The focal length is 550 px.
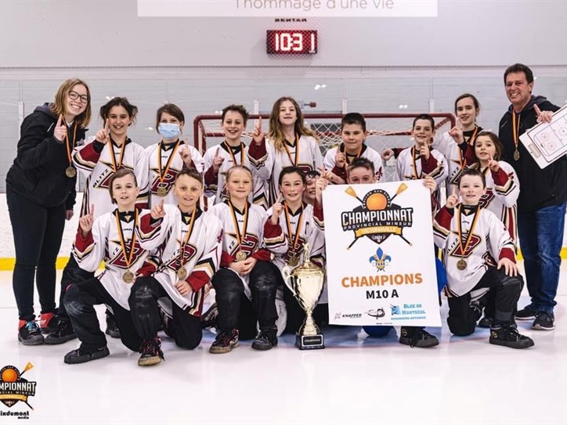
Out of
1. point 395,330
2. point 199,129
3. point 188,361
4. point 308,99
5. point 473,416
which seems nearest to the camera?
point 473,416

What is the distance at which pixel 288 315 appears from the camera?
10.8 feet

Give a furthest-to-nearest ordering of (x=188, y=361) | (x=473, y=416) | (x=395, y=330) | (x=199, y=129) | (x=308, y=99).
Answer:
(x=308, y=99)
(x=199, y=129)
(x=395, y=330)
(x=188, y=361)
(x=473, y=416)

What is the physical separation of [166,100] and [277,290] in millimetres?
5098

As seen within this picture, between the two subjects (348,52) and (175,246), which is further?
(348,52)

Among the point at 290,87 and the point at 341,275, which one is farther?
the point at 290,87

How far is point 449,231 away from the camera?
3.07m

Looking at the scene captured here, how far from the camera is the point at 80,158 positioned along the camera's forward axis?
3.30m

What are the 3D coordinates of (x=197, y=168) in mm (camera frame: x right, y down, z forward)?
(-565, -289, 3626)

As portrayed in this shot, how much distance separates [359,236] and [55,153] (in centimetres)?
181

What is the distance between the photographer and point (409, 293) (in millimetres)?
2973

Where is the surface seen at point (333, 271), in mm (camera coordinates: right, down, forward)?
(276, 330, 3029)

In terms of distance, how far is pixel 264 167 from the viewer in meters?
3.74

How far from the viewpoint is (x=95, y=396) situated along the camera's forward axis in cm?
229

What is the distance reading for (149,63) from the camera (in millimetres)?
7616

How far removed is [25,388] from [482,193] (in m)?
2.49

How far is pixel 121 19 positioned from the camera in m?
7.64

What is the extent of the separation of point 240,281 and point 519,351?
1.53 meters

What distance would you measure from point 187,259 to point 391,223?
1139 millimetres

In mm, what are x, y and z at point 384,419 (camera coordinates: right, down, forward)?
(367, 748, 1973)

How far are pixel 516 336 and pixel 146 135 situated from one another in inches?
226

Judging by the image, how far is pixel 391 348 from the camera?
9.72 ft

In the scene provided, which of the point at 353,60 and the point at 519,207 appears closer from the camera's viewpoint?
the point at 519,207
